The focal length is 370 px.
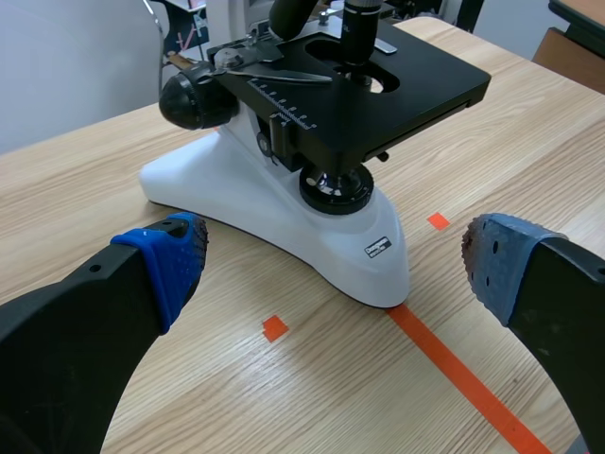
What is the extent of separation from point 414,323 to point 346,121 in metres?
0.20

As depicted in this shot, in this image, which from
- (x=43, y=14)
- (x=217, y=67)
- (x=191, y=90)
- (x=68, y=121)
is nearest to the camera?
(x=217, y=67)

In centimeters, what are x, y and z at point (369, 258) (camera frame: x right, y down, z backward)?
(5.3, 2.1, -30.9)

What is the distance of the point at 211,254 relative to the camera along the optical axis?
1.226ft

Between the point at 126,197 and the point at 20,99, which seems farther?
the point at 20,99

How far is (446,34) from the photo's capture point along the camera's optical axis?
71.8 centimetres

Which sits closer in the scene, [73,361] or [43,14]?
[73,361]

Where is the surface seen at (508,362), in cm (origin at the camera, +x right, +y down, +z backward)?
(17.1, 10.9, -31.1)

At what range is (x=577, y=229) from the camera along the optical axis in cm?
40.8

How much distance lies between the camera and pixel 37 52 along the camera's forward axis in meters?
1.12

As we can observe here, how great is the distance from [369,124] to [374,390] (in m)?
0.21

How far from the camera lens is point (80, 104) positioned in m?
1.29

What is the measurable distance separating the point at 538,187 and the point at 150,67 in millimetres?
1502

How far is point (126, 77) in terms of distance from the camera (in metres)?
1.40

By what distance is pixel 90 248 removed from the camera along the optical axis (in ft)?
1.23

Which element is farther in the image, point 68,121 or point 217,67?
point 68,121

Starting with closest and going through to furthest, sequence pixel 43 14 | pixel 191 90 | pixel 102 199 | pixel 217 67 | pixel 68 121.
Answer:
1. pixel 217 67
2. pixel 191 90
3. pixel 102 199
4. pixel 43 14
5. pixel 68 121

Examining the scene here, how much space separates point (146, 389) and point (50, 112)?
50.38 inches

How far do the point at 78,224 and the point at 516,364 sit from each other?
0.45m

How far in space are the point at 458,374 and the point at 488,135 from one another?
0.35m

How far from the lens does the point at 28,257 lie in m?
0.37

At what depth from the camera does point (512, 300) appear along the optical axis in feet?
0.32

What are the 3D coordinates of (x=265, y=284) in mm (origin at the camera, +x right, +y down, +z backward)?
(-39, 48, -354)
